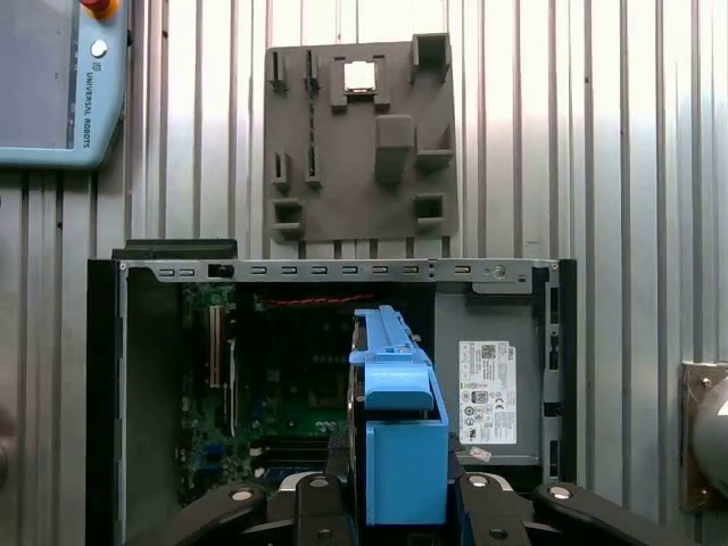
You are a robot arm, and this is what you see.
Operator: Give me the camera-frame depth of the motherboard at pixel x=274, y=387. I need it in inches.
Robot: Somewhere near 19.0 in.
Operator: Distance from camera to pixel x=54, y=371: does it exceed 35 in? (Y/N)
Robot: N
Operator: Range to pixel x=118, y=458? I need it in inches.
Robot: Roughly 13.1 in.
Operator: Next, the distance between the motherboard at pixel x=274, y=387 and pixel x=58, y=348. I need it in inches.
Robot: About 10.1 in.
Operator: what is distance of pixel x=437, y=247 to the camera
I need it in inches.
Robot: About 19.7 in.
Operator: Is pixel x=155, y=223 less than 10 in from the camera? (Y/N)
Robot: N
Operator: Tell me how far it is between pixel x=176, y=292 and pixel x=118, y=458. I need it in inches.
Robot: I'd say 7.5 in.
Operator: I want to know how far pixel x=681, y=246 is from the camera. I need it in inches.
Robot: Around 19.5 in.
